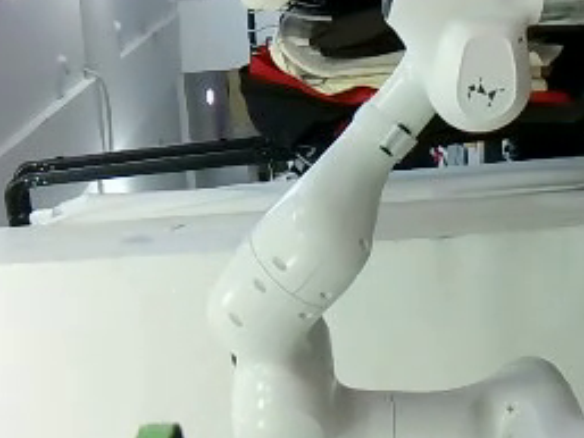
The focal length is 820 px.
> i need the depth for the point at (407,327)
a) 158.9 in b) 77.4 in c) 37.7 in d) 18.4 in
b
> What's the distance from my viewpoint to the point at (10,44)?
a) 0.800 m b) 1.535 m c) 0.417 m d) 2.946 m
d
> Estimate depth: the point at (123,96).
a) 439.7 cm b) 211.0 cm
a
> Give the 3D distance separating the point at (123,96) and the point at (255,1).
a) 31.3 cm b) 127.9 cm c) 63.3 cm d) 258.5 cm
d
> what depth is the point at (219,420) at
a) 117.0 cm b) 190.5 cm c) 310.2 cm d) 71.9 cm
b
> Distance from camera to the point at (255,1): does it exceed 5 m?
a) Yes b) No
b
